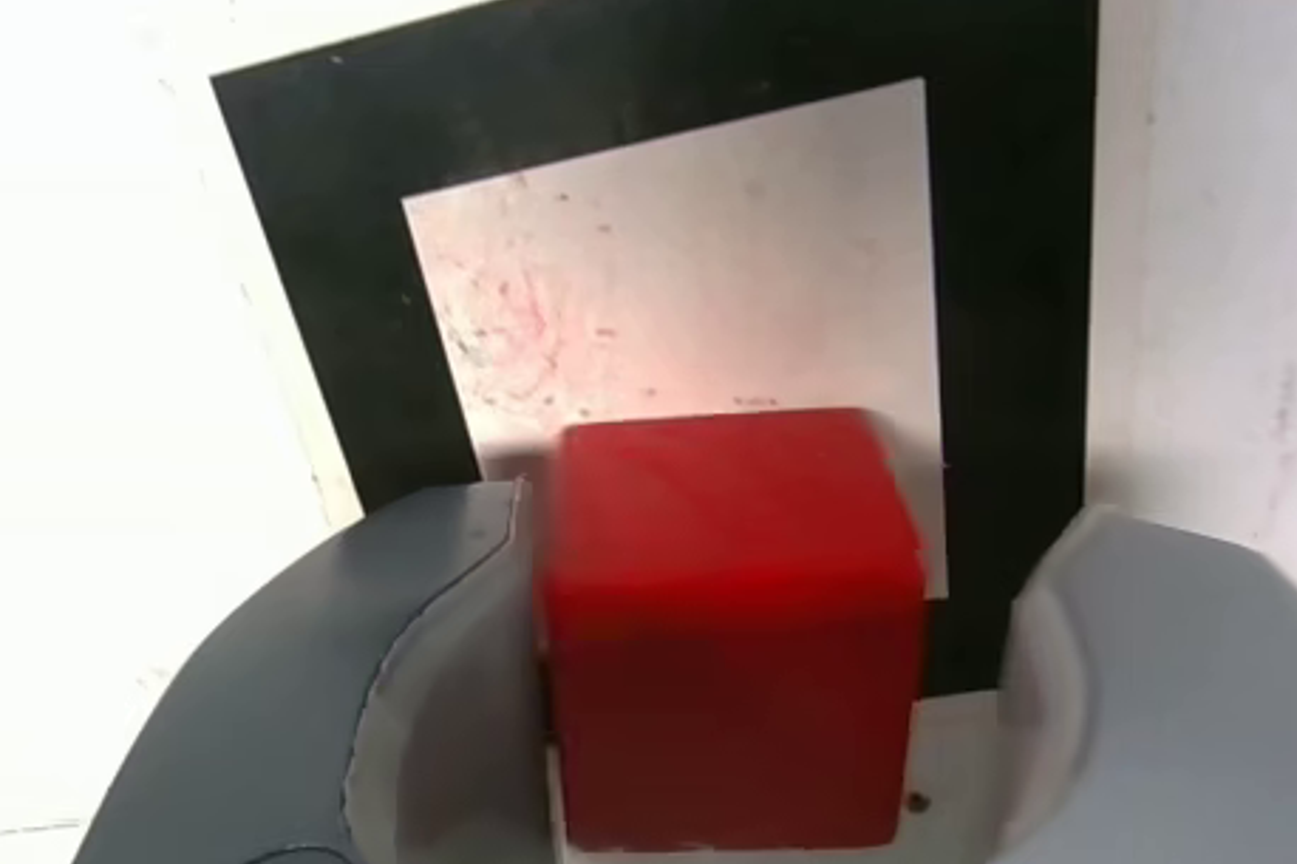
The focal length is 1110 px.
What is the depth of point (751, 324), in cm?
13.9
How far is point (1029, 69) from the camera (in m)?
0.120
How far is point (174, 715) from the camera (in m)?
0.089
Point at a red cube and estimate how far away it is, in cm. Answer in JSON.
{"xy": [732, 553], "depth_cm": 11.5}
